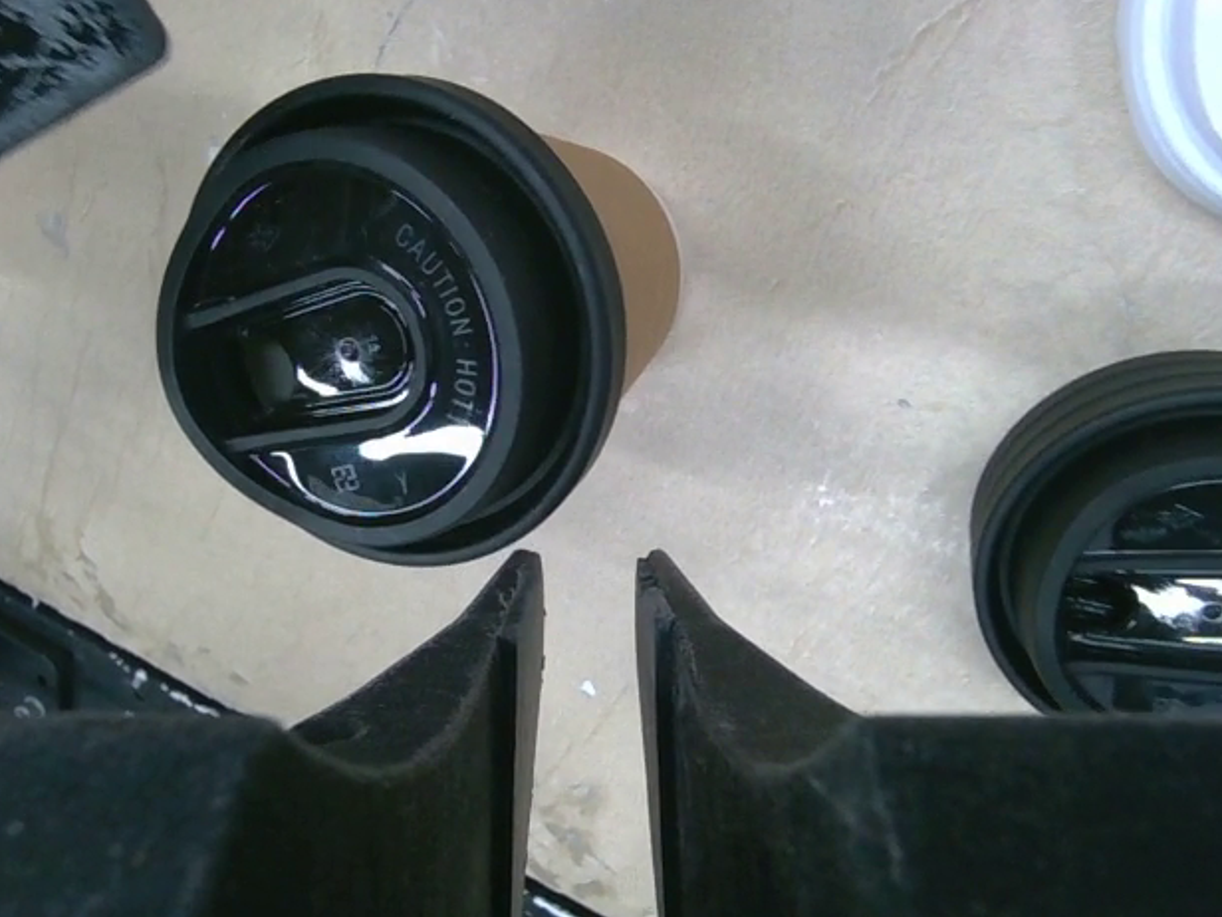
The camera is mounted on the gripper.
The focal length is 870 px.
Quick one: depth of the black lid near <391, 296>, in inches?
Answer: 5.4 inches
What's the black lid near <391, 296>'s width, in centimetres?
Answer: 7.8 centimetres
